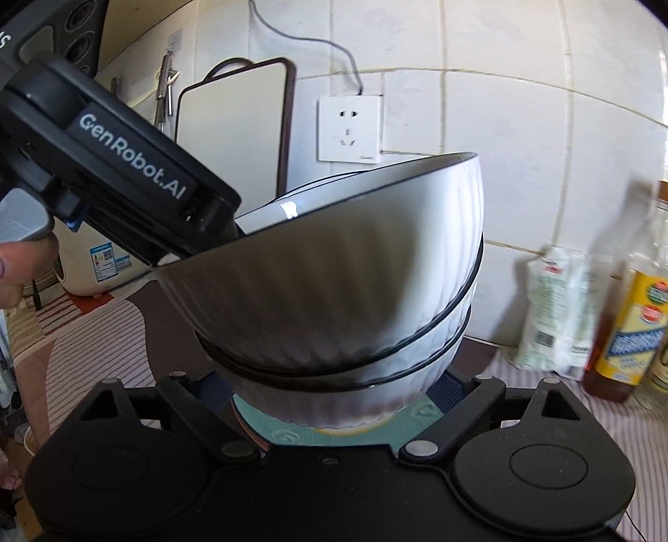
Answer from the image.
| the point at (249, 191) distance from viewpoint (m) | 0.431 |
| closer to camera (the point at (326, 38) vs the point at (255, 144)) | point at (326, 38) |
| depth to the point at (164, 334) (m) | 0.379 |
